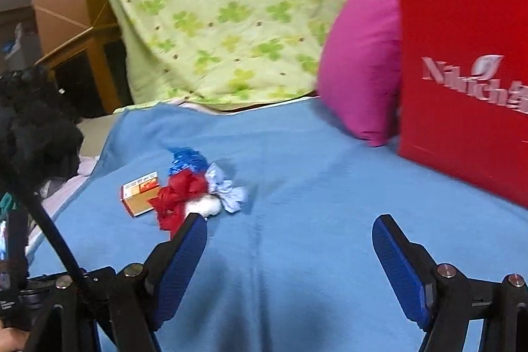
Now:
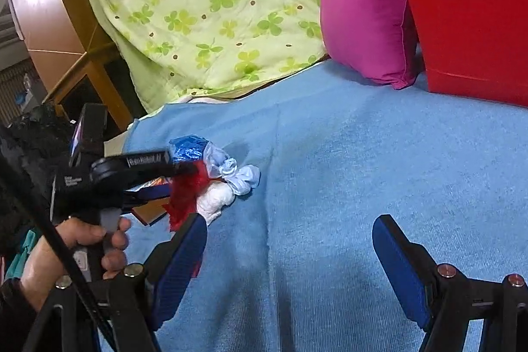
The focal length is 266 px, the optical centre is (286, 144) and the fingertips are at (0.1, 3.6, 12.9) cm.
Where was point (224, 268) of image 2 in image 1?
[212, 270]
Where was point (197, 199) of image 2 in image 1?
[186, 204]
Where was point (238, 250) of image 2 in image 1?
[223, 257]
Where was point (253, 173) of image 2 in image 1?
[244, 195]
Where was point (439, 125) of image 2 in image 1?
[399, 187]
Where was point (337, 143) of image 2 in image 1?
[315, 184]
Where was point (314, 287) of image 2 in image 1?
[293, 298]
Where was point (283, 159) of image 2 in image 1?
[268, 186]
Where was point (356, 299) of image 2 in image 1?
[331, 313]
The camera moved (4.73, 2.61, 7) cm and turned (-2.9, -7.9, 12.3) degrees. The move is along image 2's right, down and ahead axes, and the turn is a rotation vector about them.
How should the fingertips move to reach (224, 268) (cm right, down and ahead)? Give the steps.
In image 1: (212, 270)
Lens distortion: large, but it has little effect on this depth
Without the rotation = (212, 270) rotated by (2.9, 7.9, -12.3) degrees = (277, 260)
Shift in x = 277 - 224 = 53 px
Pixels from centre = 277 - 286 = -9 px
Depth = (focal length · move right - pixels from centre · move ahead) / shift = (266 · 4.73 - (-9) · 7) / 53 = (1258.18 - (-63)) / 53 = 1321.18 / 53 = 24.9 cm
Right of the camera ≈ -6.5 cm
Down from the camera ≈ 12.9 cm
From the fingertips = (right, down, depth) - fingertips = (-6.5, 12.9, 24.9) - (0.1, 3.6, 12.9) = (-6.6, 9.3, 12.0) cm
Between the fingers? no
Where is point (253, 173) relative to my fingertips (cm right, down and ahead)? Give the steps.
In image 1: (244, 195)
Lens distortion: small
Without the rotation = (244, 195) rotated by (2.9, 7.9, -12.3) degrees = (291, 185)
Shift in x = 291 - 253 = 38 px
Pixels from centre = 291 - 286 = 5 px
Depth = (focal length · move right - pixels from centre · move ahead) / shift = (266 · 4.73 - 5 · 7) / 38 = (1258.18 - 35) / 38 = 1223.18 / 38 = 32.2 cm
Right of the camera = (x - centre x) · depth / focal length = (253 - 286) · 32.2 / 266 = -4.0 cm
Down from the camera = (y - centre y) · depth / focal length = (173 - 144) · 32.2 / 266 = 3.5 cm
From the fingertips = (right, down, depth) - fingertips = (-4.0, 3.5, 32.2) - (0.1, 3.6, 12.9) = (-4.1, -0.1, 19.3) cm
Between the fingers? no
